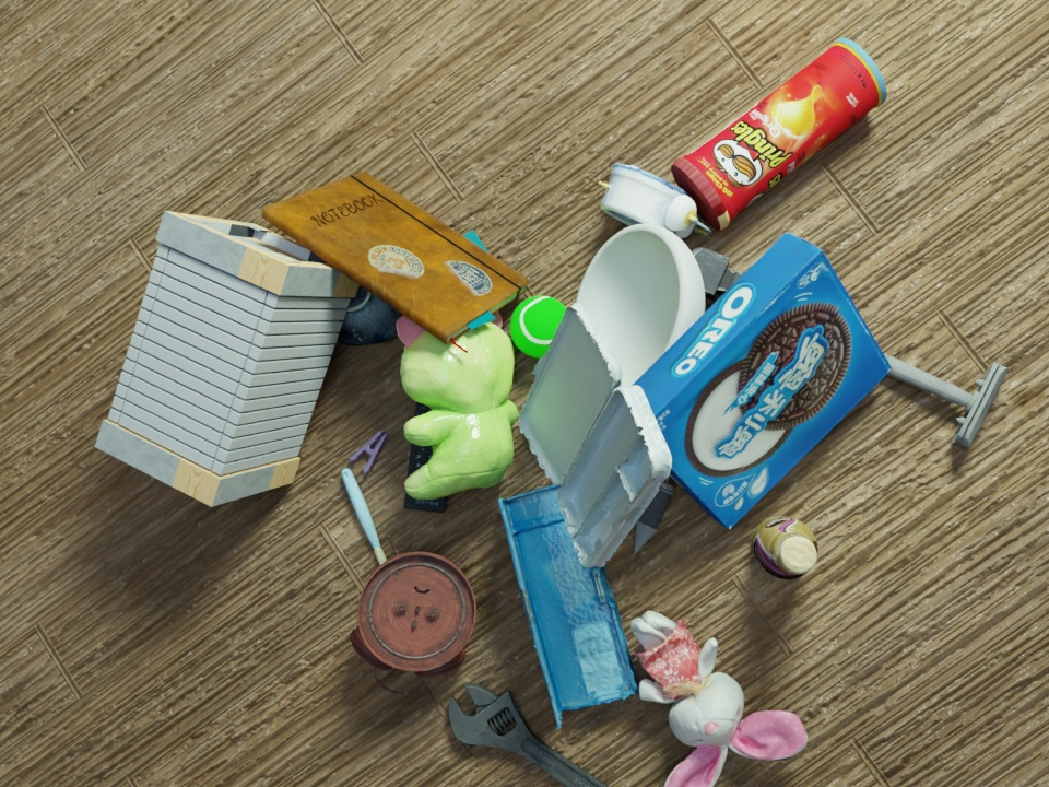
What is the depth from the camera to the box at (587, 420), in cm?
93.1
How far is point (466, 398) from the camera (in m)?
0.965
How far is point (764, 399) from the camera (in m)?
0.939
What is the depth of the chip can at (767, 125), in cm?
103.3
